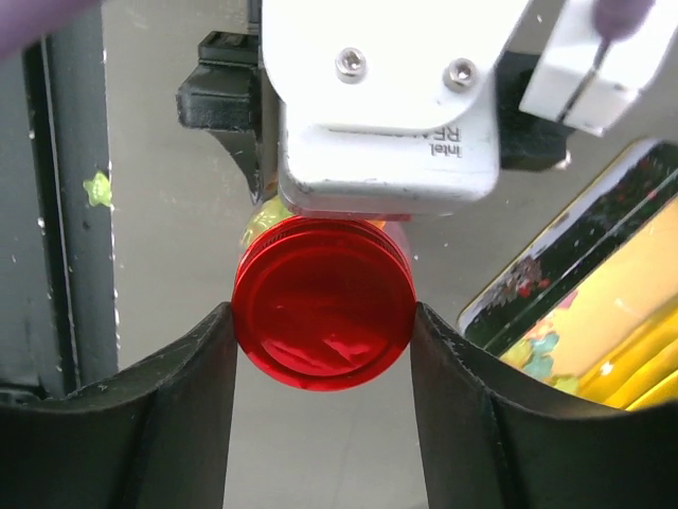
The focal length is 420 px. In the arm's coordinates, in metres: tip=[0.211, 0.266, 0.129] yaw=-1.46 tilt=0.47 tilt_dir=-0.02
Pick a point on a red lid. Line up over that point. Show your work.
Red lid: at (323, 319)
Spot straight below the gripper: (328, 314)
Offset right in the image ≈ -0.003 m
Offset up in the image ≈ 0.004 m
Image right, in the arm's axes = (cos(yaw), sin(yaw)) = (cos(-1.46), sin(-1.46)) = (0.111, -0.994)
Image up, in the arm's axes = (-sin(yaw), cos(yaw)) = (0.994, 0.111)
Move = offset right * image right + offset up * image up = -0.003 * (0.111, -0.994) + 0.004 * (0.994, 0.111) = (0.004, 0.003) m
New position = tip + move = (0.211, 0.266) + (0.004, 0.003) = (0.215, 0.269) m
Length of the move = sqrt(0.004^2 + 0.003^2) = 0.005 m
Lined up to begin with (within 0.02 m)? 0.005 < 0.02, so yes
